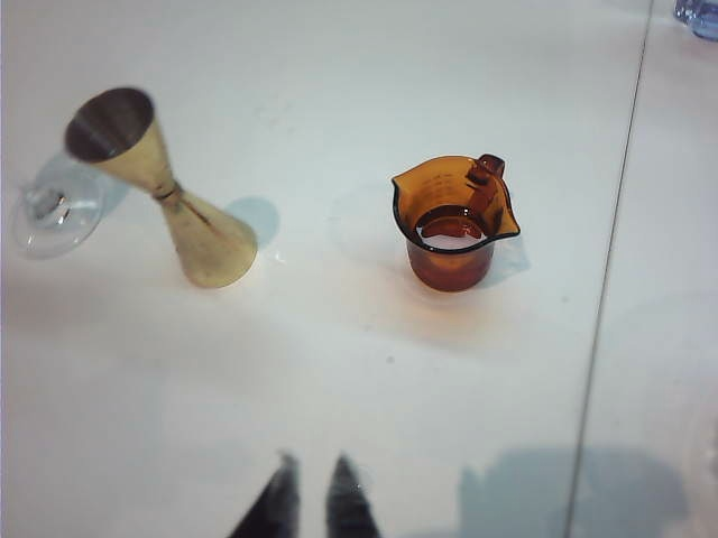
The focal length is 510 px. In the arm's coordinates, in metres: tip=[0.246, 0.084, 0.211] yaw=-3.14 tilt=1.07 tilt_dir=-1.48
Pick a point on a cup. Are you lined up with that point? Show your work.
Cup: pixel (450, 223)
Spot straight below the gripper: (404, 522)
Offset right in the picture ≈ 0.032 m
Offset up in the picture ≈ 0.162 m
Picture right, in the arm's axes = (cos(yaw), sin(yaw)) = (cos(-3.14), sin(-3.14)) = (-1.000, -0.002)
Picture up, in the arm's axes = (-sin(yaw), cos(yaw)) = (0.002, -1.000)
Move = offset right · picture right + offset up · picture up = 0.032 · (-1.000, -0.002) + 0.162 · (0.002, -1.000) = (-0.032, -0.162) m
New position = tip + move = (0.246, 0.084) + (-0.032, -0.162) = (0.214, -0.078) m
Length of the move = √((-0.032)² + (-0.162)²) = 0.165 m
Lined up (within 0.02 m)? 0.165 ≥ 0.02, so no
